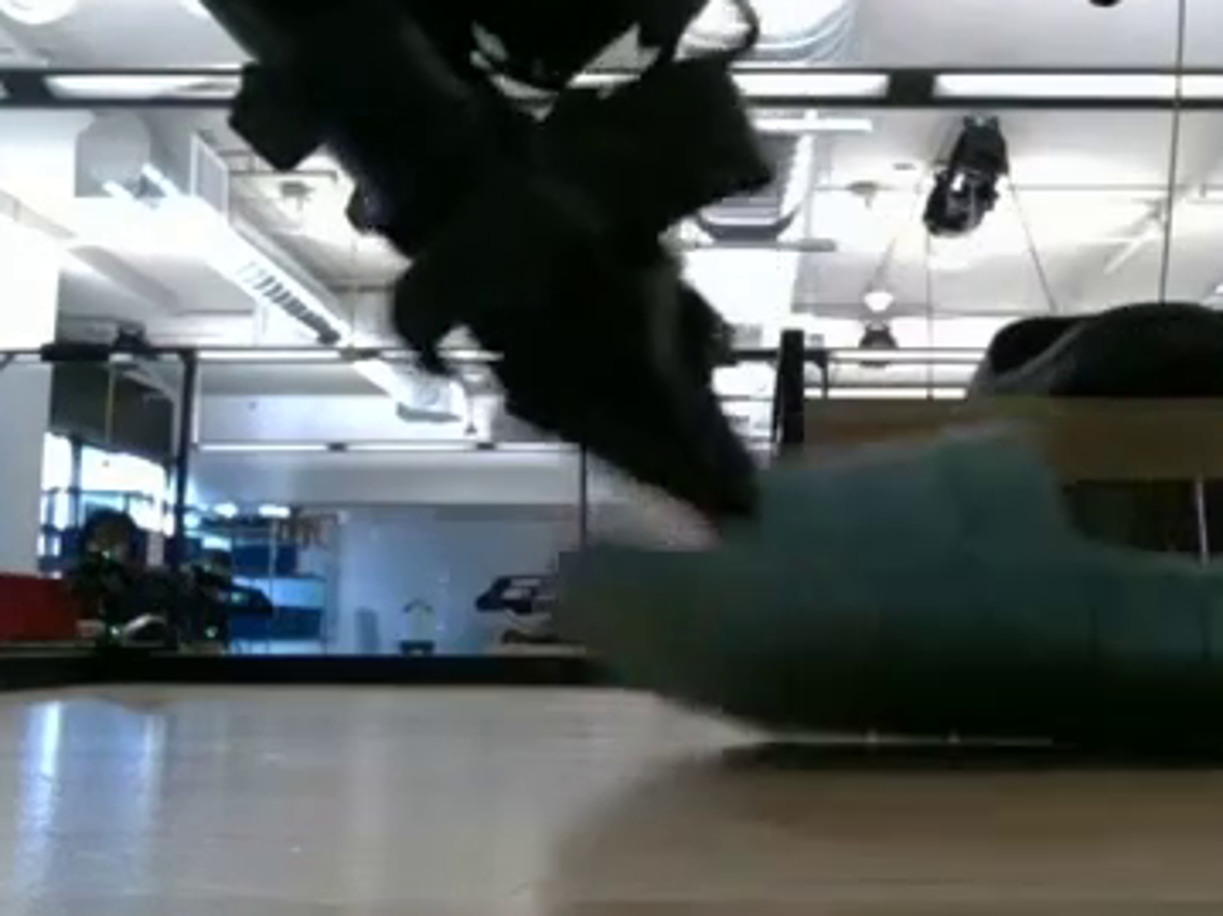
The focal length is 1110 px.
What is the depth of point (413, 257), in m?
0.27
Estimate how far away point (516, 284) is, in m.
0.27
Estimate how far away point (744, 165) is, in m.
0.35
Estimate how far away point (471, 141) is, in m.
0.34
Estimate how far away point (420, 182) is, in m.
0.34
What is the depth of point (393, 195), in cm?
34.7
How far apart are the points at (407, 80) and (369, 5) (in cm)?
3.0
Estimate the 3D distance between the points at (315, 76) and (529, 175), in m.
0.13
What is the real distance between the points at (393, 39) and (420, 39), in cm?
0.8
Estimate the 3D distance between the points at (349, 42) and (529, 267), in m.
0.14
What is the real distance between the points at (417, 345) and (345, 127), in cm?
11.9
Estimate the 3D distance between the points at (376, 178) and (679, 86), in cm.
10.0
